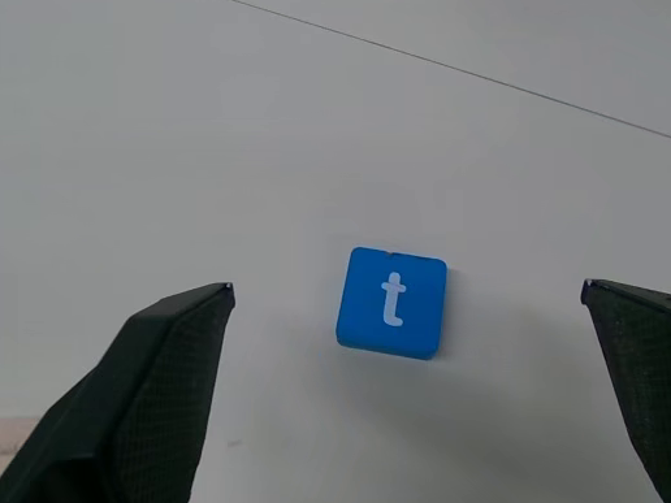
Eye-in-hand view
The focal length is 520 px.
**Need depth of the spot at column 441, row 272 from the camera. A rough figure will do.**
About 0.17 m

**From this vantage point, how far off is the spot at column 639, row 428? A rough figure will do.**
About 0.08 m

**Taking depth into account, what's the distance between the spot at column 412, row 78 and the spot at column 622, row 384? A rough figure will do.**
About 0.20 m

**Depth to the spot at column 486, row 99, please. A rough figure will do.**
About 0.24 m

